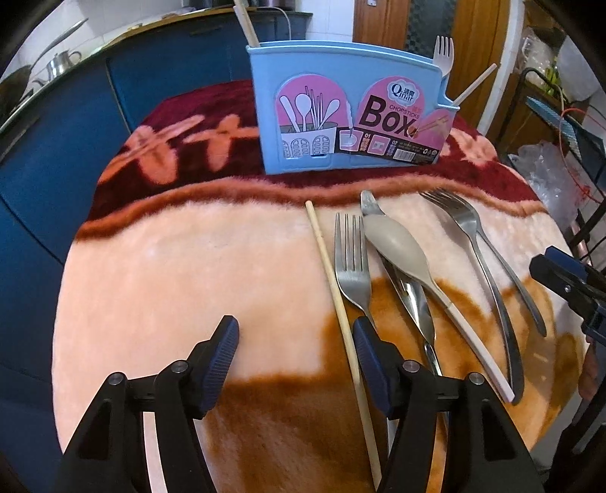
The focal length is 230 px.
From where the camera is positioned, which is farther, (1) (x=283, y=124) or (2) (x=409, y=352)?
(1) (x=283, y=124)

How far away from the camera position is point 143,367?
0.106 meters

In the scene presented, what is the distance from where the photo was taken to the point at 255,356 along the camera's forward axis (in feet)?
0.373

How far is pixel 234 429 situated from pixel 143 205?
186 millimetres

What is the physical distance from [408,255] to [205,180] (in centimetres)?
17.4

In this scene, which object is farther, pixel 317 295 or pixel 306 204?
pixel 306 204

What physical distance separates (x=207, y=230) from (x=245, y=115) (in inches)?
7.32

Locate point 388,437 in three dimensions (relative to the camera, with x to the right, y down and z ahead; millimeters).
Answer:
(46, 90, 86)

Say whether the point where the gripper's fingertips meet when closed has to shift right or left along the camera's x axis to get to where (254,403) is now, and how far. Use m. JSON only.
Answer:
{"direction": "left", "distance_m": 0.022}

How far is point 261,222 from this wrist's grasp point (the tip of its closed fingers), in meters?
0.069

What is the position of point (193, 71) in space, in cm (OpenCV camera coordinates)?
(-33.8, -60.8, 51.9)

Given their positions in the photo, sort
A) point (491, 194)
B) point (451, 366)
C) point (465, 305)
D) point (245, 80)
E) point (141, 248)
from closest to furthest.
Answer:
point (451, 366) → point (465, 305) → point (141, 248) → point (491, 194) → point (245, 80)

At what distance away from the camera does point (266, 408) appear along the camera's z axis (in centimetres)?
10.0

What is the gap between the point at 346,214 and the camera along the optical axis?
15.4 centimetres

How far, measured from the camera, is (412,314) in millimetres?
119

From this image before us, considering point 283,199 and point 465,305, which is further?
point 283,199

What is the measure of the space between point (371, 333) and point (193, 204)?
15.4 centimetres

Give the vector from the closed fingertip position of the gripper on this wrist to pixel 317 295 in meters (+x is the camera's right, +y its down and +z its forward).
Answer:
(0.011, -0.014, 0.000)

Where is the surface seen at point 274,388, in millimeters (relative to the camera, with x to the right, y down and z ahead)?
(-12, 65, 105)

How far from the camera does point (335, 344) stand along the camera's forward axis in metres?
0.116

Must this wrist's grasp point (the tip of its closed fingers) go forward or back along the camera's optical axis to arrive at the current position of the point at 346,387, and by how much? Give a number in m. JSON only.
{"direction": "back", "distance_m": 0.026}

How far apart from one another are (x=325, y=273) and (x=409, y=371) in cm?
7.8

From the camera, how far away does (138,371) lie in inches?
4.11

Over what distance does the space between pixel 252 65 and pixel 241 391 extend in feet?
0.638

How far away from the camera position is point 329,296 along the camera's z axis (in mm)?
130

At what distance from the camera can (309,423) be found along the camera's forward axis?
0.096 meters

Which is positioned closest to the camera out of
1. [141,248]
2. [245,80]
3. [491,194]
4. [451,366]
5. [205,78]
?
[451,366]
